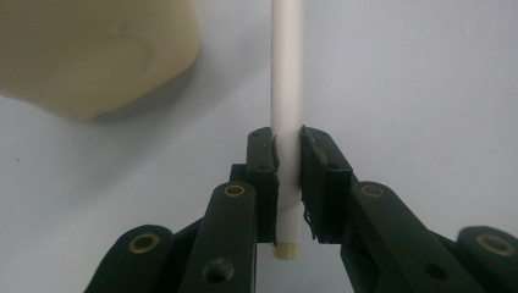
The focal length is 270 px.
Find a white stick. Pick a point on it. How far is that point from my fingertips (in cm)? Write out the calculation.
Where the fingertips would meet: at (282, 151), depth ~ 11.2 cm
White stick: at (287, 73), depth ~ 9.7 cm
Ahead = object depth - fingertip depth = 9.7 - 11.2 = -1.5 cm
Right of the fingertips ~ 0.1 cm
Down from the fingertips ~ -2.9 cm
Total distance = sqrt(ahead**2 + right**2 + down**2) = sqrt((-1.5)**2 + 0.1**2 + (-2.9)**2) = 3.3 cm
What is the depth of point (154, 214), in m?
0.133
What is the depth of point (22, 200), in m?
0.130
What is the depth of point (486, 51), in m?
0.156
